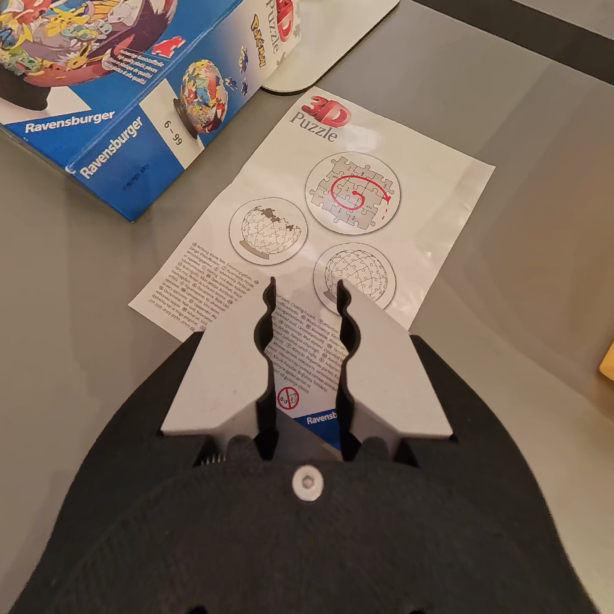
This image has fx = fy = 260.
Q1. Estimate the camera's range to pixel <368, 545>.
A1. 4.2 cm

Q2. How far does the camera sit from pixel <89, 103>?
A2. 13.4 cm

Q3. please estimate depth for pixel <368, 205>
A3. 17.3 cm

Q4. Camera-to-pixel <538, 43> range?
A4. 20.8 cm

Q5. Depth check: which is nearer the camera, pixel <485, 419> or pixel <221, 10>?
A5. pixel <485, 419>

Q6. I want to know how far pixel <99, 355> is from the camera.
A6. 15.0 cm

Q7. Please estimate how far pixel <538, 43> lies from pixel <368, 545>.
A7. 34.9 cm

